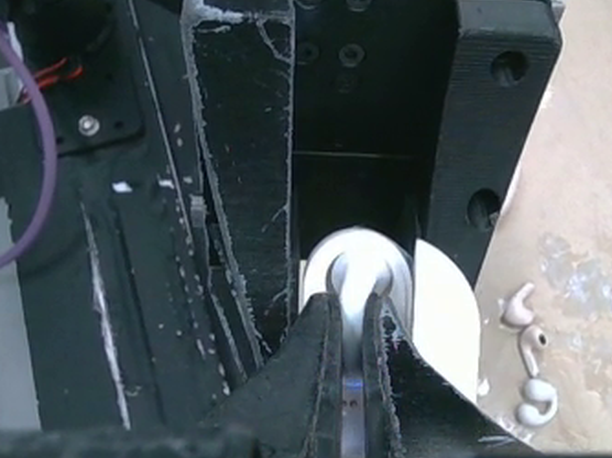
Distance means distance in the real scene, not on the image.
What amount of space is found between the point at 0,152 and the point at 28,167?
23 mm

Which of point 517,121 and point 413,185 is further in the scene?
point 413,185

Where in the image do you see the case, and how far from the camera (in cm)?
(446, 314), 14.7 cm

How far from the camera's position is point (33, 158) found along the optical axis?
497mm

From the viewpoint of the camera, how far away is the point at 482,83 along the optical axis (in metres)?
0.14

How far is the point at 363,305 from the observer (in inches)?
5.43

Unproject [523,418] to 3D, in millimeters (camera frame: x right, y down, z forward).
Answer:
(131, 114, 426)

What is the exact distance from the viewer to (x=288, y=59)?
0.461 ft

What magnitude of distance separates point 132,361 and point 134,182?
0.397 ft

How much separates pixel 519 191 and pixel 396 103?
0.34 meters

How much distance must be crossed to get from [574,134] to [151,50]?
1.017 feet

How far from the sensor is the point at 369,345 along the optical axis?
113 mm

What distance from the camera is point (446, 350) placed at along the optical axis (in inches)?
5.65

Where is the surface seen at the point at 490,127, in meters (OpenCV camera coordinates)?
(0.039, -0.021, 0.149)

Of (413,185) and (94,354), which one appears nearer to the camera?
(413,185)

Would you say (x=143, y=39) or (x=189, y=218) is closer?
(x=189, y=218)

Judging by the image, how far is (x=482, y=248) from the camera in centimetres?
16.1

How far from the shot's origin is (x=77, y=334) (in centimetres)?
45.5
